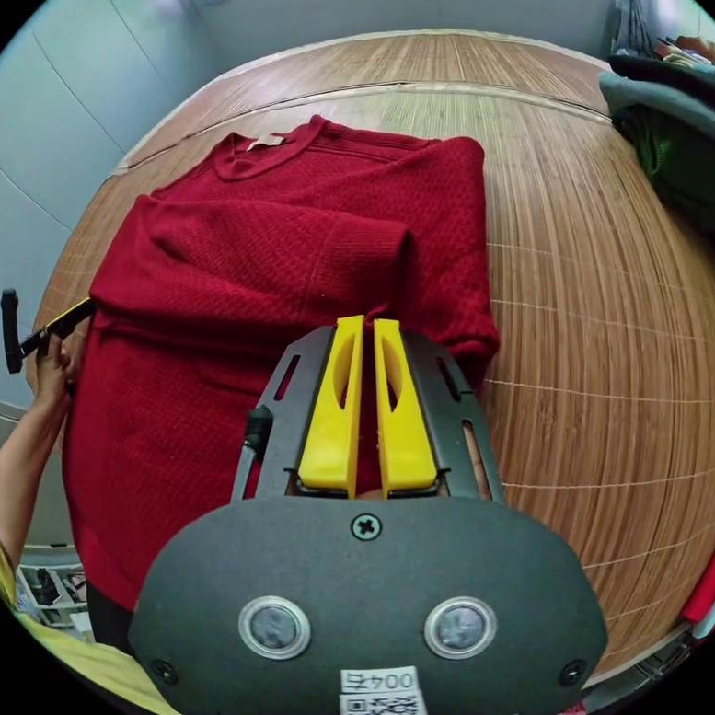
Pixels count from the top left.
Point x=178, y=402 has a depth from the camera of 237 millimeters.
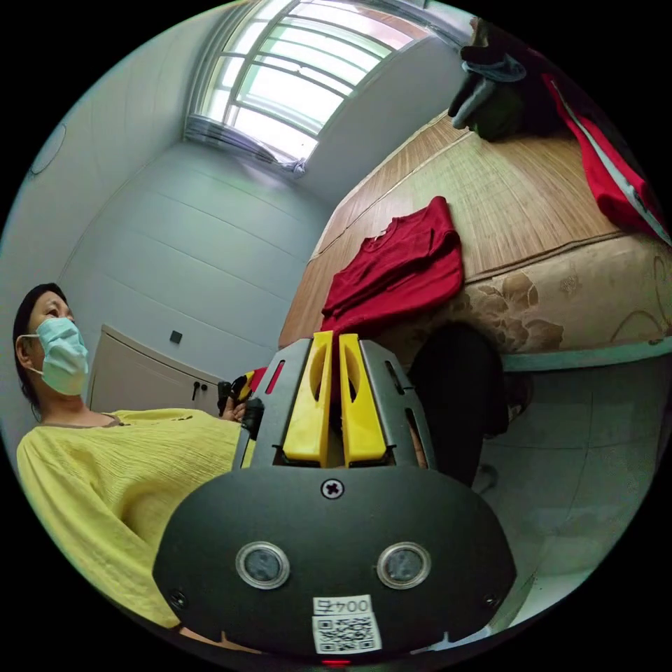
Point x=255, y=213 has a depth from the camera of 2013 millimeters.
